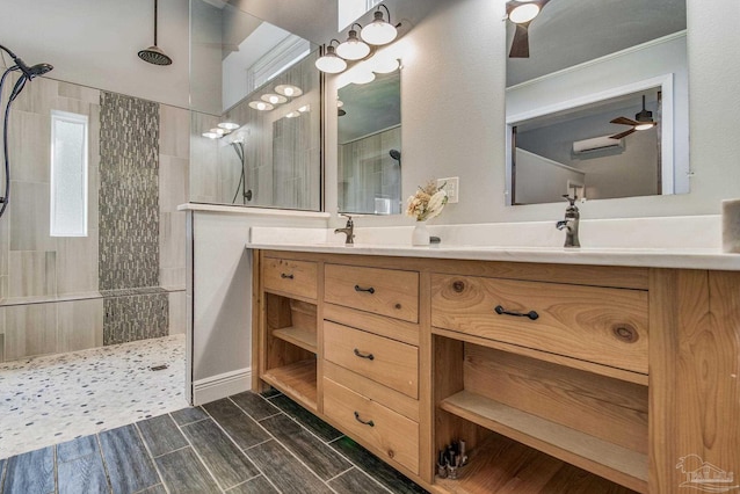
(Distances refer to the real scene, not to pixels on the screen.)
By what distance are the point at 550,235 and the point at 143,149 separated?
365 centimetres

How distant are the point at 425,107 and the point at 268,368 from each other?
1705mm

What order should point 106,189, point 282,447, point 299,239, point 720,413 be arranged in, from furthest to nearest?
point 106,189 > point 299,239 > point 282,447 > point 720,413

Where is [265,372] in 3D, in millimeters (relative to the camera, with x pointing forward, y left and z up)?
(2082, 615, -738)

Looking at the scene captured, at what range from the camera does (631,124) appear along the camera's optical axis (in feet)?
3.93

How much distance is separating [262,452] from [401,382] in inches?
28.9

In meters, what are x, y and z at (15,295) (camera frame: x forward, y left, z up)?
(2.84, 2.83, -0.38)

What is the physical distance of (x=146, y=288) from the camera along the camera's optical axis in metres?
3.42

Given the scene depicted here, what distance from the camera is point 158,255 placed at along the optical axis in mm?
3501

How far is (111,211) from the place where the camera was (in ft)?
10.7

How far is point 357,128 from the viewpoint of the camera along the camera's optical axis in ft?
7.39

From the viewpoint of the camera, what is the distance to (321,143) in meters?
2.53

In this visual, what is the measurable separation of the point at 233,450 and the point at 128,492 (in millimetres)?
374

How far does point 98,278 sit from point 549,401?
366 centimetres

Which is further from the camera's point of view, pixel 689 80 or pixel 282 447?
pixel 282 447

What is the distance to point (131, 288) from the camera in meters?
3.36

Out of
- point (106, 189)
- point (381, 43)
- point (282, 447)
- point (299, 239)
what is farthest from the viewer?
point (106, 189)

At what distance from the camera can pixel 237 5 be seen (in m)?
2.71

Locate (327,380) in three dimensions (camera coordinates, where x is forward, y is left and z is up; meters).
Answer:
(1.57, 0.19, -0.59)

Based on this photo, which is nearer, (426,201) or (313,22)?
(426,201)

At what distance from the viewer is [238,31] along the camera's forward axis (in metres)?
2.61

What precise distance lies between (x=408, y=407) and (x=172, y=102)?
3.75 metres

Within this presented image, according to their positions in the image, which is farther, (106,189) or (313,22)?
(106,189)
